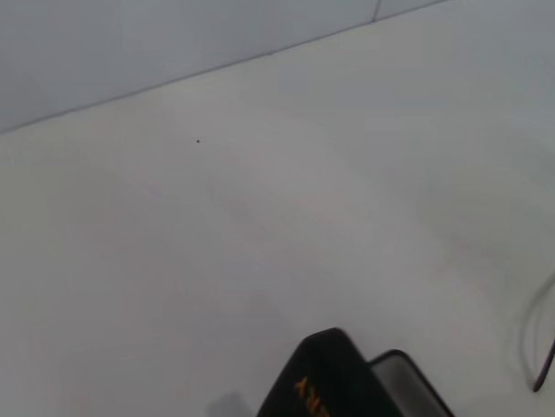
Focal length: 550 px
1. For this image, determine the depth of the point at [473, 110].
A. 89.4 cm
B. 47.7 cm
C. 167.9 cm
B
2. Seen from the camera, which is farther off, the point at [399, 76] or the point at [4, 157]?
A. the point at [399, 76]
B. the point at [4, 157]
A
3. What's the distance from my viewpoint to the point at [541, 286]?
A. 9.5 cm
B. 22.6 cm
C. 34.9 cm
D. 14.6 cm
C
